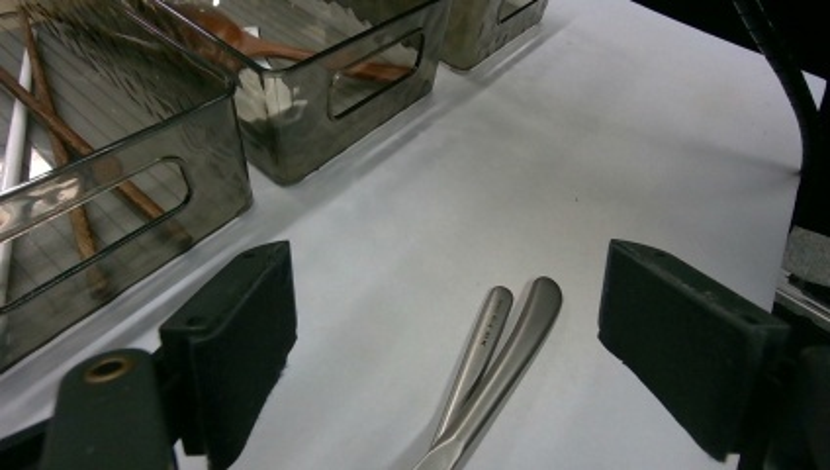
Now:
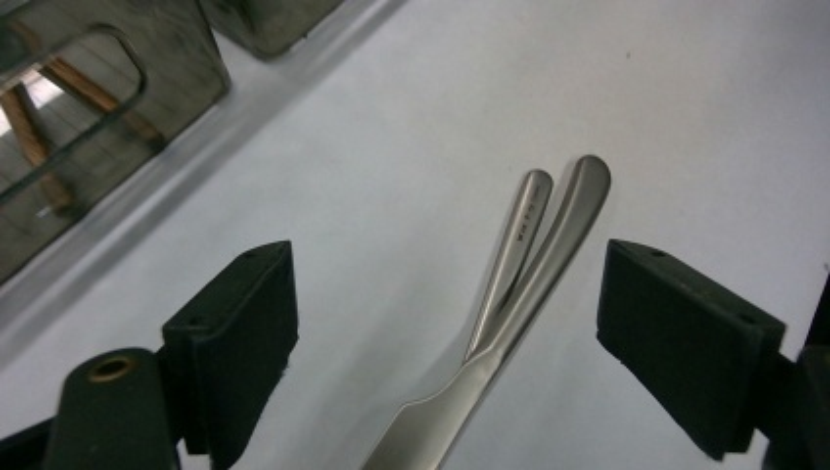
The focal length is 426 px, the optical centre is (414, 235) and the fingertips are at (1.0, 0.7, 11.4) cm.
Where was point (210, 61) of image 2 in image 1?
[240, 184]
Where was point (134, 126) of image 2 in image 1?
[170, 229]
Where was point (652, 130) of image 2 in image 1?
[597, 259]
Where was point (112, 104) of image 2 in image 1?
[158, 213]
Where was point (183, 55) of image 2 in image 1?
[221, 179]
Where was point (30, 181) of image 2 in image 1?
[77, 269]
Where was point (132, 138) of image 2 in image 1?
[166, 238]
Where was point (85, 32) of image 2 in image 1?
[157, 161]
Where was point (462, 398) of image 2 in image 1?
out of view
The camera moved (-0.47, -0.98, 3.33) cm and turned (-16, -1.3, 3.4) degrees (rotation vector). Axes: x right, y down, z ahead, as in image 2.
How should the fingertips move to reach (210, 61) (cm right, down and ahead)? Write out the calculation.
Same point in image 1: (240, 184)
Lens distortion: small, but the point shifts too little to triangulate reliably
Estimated depth ~ 17.0 cm
Right of the camera = (x - centre x) * depth / focal length = (210 - 414) * 17.0 / 426 = -8.1 cm
Down from the camera = (y - centre y) * depth / focal length = (61 - 235) * 17.0 / 426 = -6.9 cm
From the fingertips = (right, down, depth) - fingertips = (-8.1, -6.9, 17.0) - (1.0, 0.7, 11.4) = (-9.1, -7.6, 5.6) cm
Would the fingertips close on that exact spot? no
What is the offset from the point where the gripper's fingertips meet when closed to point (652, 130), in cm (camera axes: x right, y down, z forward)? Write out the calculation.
Same point in image 1: (597, 259)
Lens distortion: small
Corrected for the turn = (597, 259) rotated by (16, 1.3, -3.4) degrees = (611, 126)
Parallax in x = 611 - 652 = -41 px
Pixels from centre = 611 - 414 = 197 px
Depth = (focal length * move right - pixels from centre * move ahead) / parallax = (426 * (-0.47) - 197 * 3.33) / (-41) = (-200.22 - 656.01) / (-41) = -856.23 / (-41) = 20.9 cm
Right of the camera = (x - centre x) * depth / focal length = (652 - 414) * 20.9 / 426 = 11.7 cm
Down from the camera = (y - centre y) * depth / focal length = (130 - 235) * 20.9 / 426 = -5.2 cm
From the fingertips = (right, down, depth) - fingertips = (11.7, -5.2, 20.9) - (1.0, 0.7, 11.4) = (10.7, -5.9, 9.5) cm
Would the fingertips close on that exact spot? no
